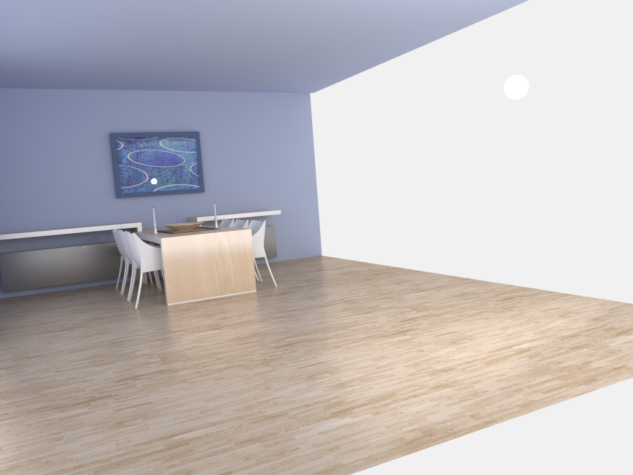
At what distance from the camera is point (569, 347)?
342cm

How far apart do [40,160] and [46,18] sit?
10.2ft

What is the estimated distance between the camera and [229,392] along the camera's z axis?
308 cm

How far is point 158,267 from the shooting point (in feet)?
19.3

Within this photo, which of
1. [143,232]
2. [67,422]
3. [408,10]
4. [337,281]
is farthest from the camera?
[143,232]

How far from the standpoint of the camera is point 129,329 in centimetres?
480

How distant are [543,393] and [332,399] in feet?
3.46

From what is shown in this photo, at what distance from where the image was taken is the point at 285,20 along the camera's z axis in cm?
512

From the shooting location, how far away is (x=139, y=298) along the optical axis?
19.0ft

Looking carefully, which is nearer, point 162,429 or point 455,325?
point 162,429

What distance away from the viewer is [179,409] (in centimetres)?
289

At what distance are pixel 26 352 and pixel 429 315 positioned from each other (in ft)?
10.6

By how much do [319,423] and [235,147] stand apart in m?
6.45

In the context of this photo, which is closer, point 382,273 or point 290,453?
point 290,453

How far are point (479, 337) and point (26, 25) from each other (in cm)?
453

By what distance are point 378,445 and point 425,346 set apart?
1445 millimetres

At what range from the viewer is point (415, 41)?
6.22 metres

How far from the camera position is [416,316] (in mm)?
4524

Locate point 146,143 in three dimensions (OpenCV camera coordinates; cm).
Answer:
(-243, -133, 781)

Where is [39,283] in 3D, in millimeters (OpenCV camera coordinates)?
(-3664, 610, 7261)

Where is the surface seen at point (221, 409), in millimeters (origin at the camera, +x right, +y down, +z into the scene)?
(-491, 891, 2837)

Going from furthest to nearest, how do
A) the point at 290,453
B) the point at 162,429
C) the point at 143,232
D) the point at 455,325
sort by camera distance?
the point at 143,232, the point at 455,325, the point at 162,429, the point at 290,453

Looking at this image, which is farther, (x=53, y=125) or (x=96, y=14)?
(x=53, y=125)
